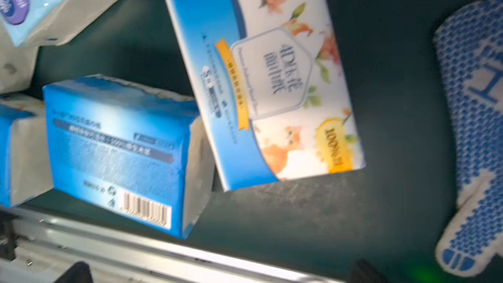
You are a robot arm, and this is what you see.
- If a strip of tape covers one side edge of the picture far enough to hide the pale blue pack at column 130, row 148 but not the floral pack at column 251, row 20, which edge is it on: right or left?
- Left
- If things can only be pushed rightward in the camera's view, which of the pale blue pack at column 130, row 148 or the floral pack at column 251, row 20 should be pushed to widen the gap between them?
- The floral pack
